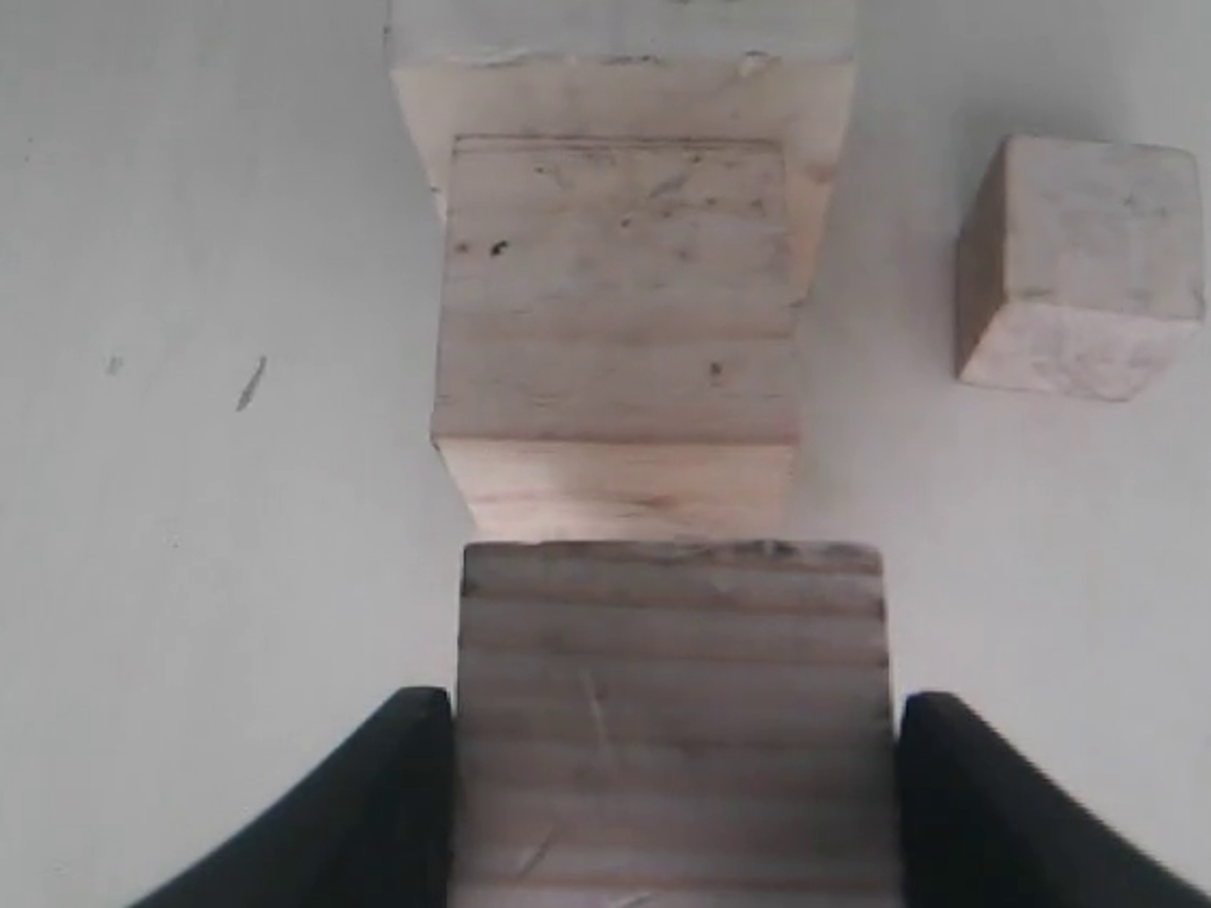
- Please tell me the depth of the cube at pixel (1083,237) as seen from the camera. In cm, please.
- 20.6 cm, roughly.
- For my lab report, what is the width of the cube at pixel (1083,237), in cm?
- Somewhere near 5.4 cm.
